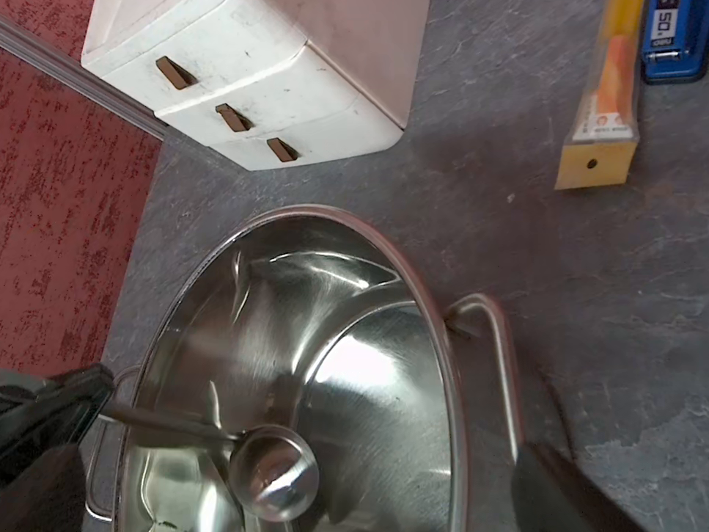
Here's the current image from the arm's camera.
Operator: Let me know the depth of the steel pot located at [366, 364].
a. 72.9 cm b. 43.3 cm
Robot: b.
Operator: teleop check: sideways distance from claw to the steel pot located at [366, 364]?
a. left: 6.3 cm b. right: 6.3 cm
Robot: b.
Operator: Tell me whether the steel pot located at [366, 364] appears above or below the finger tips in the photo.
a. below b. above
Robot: b.
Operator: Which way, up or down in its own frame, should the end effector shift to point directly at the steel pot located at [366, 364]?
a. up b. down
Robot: b.
